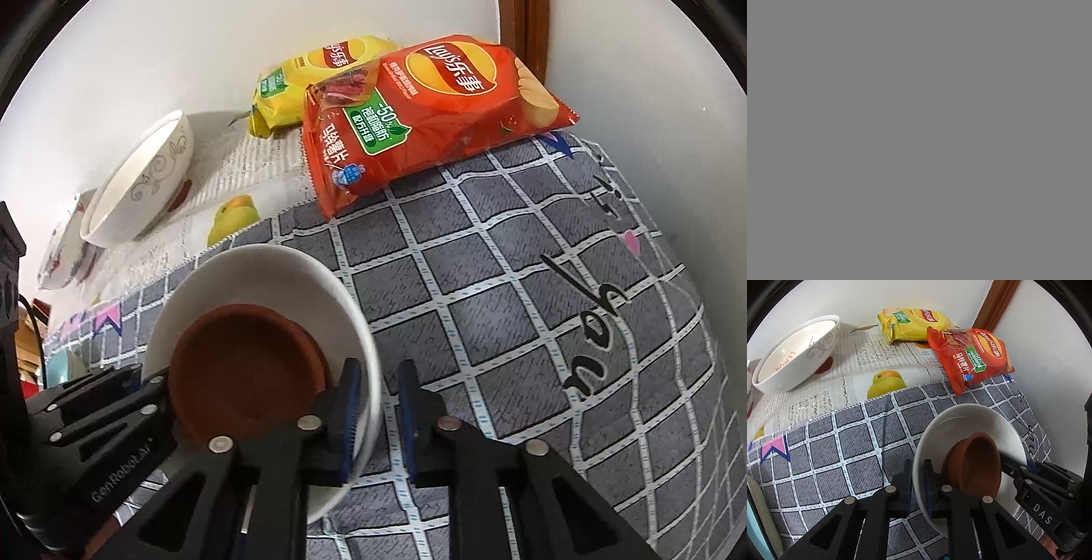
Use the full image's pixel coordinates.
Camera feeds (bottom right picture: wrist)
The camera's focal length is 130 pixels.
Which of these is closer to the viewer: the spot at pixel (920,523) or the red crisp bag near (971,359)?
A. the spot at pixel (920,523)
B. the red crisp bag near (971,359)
A

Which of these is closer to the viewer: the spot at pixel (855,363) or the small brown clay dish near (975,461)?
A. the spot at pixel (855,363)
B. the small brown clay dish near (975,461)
B

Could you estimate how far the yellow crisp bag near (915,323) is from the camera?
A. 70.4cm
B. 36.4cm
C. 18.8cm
C

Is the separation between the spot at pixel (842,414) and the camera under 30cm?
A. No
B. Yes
B

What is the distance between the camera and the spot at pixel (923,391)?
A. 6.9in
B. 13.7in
A

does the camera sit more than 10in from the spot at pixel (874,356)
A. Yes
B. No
B

